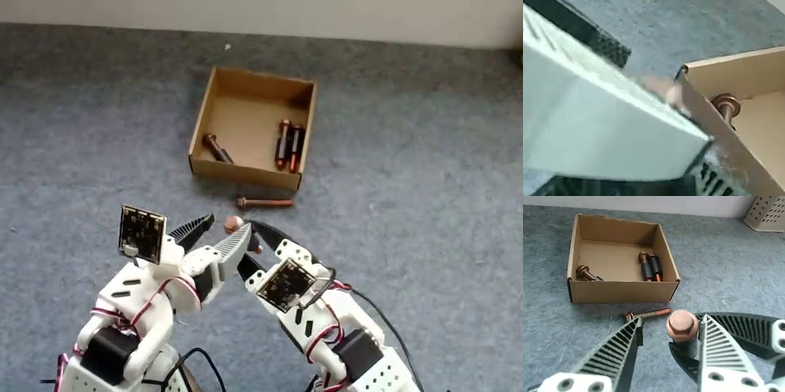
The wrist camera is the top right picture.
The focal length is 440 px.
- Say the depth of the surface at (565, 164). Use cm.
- 7.0 centimeters.
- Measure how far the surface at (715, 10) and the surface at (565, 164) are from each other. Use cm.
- 40.9 centimeters.
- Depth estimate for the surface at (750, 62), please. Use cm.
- 31.6 centimeters.
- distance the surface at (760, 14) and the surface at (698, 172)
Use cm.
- 40.4 centimeters.
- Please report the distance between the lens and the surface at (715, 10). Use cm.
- 45.8 centimeters.
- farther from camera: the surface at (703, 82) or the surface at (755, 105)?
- The surface at (755, 105).
